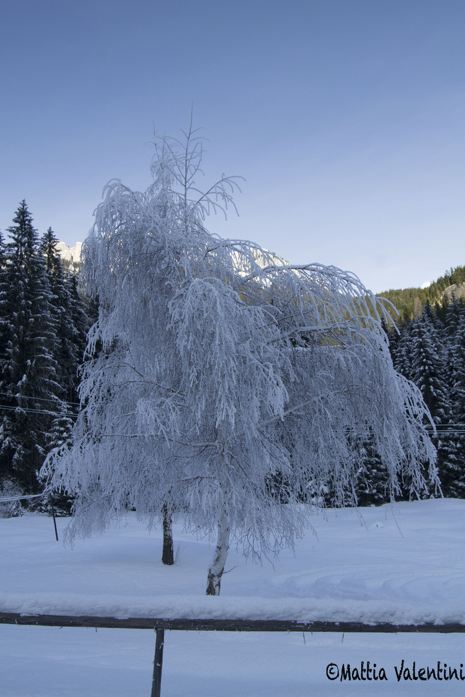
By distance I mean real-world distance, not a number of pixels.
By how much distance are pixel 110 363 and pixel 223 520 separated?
4992 millimetres

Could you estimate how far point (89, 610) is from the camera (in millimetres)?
2609

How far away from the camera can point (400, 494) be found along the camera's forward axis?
5.76m

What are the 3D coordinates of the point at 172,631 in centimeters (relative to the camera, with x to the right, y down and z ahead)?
(-63, 298, 486)

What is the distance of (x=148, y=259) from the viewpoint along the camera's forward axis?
546cm

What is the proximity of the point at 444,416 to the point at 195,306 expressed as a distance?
29.7m

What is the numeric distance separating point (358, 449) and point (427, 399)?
90.9ft

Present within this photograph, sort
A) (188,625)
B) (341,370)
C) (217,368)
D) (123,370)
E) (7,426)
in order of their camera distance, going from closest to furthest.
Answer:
(188,625) < (217,368) < (341,370) < (123,370) < (7,426)

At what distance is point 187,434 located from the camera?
18.9ft

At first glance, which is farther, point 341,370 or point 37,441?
point 37,441

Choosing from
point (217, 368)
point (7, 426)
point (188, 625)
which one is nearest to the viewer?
point (188, 625)

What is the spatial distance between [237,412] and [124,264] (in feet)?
7.18

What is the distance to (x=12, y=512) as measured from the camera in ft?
78.9

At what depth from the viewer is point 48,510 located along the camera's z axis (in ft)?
80.7

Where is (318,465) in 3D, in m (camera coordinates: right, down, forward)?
(1.11, 1.52, 6.00)

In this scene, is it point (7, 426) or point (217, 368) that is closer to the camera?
point (217, 368)

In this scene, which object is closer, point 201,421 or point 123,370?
point 201,421

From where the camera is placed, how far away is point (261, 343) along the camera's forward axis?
16.9 feet

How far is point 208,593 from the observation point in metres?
5.47

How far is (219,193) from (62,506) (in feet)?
76.9

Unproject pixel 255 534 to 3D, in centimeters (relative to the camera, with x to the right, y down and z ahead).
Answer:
(28, 227, 562)

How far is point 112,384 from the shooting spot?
902 centimetres

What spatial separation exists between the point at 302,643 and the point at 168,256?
14.0 ft
